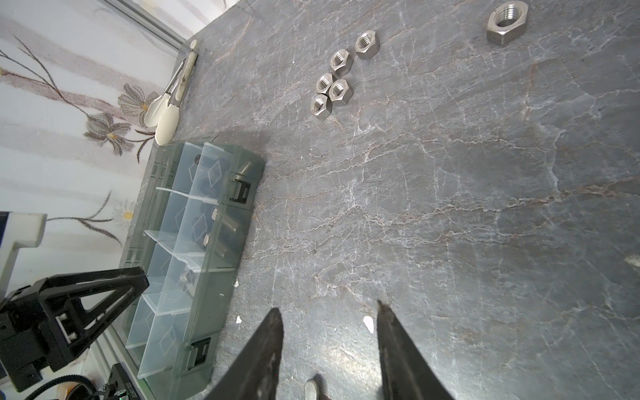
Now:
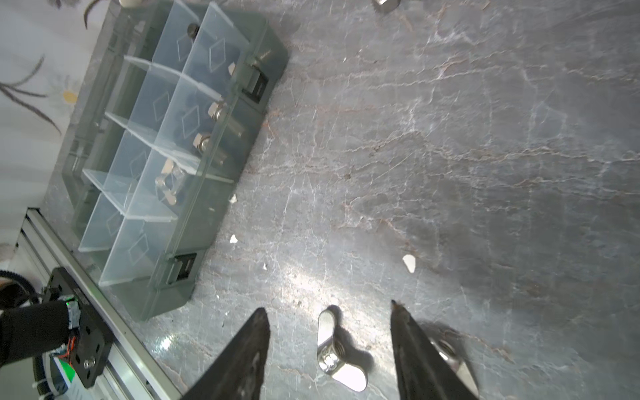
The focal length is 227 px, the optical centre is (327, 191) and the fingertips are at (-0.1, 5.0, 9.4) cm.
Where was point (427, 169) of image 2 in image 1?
[369, 237]
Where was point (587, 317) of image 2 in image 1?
[518, 360]
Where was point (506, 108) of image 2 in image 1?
[416, 177]
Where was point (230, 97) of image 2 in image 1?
[221, 206]
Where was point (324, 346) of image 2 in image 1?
out of view
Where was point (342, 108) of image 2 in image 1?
[304, 195]
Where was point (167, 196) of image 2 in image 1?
[189, 288]
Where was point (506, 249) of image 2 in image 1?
[439, 300]
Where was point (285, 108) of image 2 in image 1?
[266, 202]
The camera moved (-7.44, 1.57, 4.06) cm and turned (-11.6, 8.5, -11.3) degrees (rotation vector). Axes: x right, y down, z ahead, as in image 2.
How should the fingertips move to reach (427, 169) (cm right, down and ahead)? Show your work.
Same point in image 1: (369, 237)
Lens distortion: small
Corrected for the turn = (369, 237) rotated by (11.6, -8.5, 11.3) degrees = (329, 194)
Shift in x = 329 - 427 = -98 px
Pixels from centre = 329 - 327 = 2 px
Depth = (focal length · move right - pixels from centre · move ahead) / shift = (227 · (-7.44) - 2 · 4.06) / (-98) = (-1688.88 - 8.12) / (-98) = -1697 / (-98) = 17.3 cm
Right of the camera = (x - centre x) · depth / focal length = (427 - 327) · 17.3 / 227 = 7.6 cm
Down from the camera = (y - centre y) · depth / focal length = (169 - 191) · 17.3 / 227 = -1.7 cm
Offset = (right, down, depth) - fingertips = (7.6, -1.7, 17.3) - (-0.1, 5.0, 9.4) = (7.7, -6.7, 7.9) cm
Is that point where the fingertips would close? no
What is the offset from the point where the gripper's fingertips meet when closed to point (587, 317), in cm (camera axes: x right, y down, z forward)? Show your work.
Same point in image 1: (518, 360)
Lens distortion: small
Corrected for the turn = (518, 360) rotated by (11.6, -8.5, 11.3) degrees = (424, 310)
Shift in x = 424 - 587 = -163 px
Pixels from centre = 424 - 327 = 97 px
Depth = (focal length · move right - pixels from centre · move ahead) / shift = (227 · (-7.44) - 97 · 4.06) / (-163) = (-1688.88 - 393.82) / (-163) = -2082.7 / (-163) = 12.8 cm
Right of the camera ≈ 14.7 cm
Down from the camera ≈ 6.7 cm
Offset = (right, down, depth) - fingertips = (14.7, 6.7, 12.8) - (-0.1, 5.0, 9.4) = (14.8, 1.7, 3.4) cm
Is that point where the fingertips would close? no
